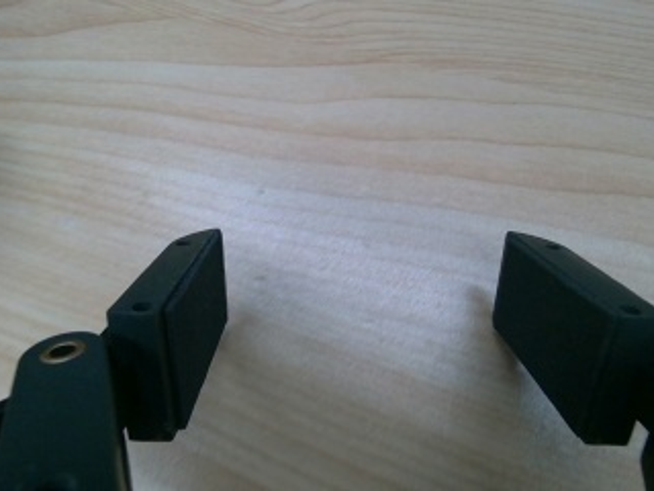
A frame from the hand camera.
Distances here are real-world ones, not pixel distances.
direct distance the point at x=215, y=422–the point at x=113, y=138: 93 millimeters
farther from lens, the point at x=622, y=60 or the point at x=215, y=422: The point at x=622, y=60
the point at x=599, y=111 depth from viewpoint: 137 millimeters
